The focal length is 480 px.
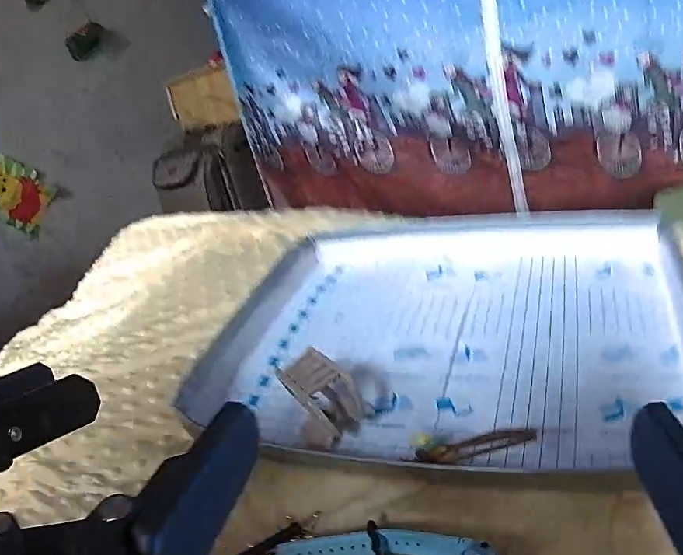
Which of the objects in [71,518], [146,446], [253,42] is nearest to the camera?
[71,518]

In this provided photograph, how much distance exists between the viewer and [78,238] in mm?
2044

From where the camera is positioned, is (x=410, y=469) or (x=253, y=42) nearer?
(x=410, y=469)

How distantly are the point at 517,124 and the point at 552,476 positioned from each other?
82.3 cm

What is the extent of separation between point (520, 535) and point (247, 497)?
0.162m

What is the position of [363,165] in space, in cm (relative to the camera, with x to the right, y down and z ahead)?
(4.9, -27.4, 115.9)

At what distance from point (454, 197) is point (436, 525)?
93.2cm

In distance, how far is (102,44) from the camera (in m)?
2.011

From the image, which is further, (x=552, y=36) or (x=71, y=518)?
(x=552, y=36)

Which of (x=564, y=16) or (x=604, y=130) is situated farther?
(x=604, y=130)

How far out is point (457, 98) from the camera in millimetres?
911

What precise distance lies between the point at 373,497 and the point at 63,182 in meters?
2.242

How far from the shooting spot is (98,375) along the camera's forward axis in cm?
39.1

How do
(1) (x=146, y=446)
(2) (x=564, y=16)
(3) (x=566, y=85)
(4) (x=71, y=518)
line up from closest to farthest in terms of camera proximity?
(4) (x=71, y=518)
(1) (x=146, y=446)
(2) (x=564, y=16)
(3) (x=566, y=85)

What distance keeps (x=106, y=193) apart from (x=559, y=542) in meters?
2.406

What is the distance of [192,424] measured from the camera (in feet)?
1.005

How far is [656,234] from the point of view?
0.339 metres

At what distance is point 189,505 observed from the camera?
80mm

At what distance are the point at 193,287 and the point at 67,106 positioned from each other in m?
2.021

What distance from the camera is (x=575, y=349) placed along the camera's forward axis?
0.955 ft

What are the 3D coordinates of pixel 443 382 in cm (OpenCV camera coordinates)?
(6.6, 7.0, 30.8)

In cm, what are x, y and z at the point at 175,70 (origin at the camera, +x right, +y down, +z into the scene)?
(-98.0, -113.7, 240.9)

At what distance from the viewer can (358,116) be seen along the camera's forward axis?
3.545 ft
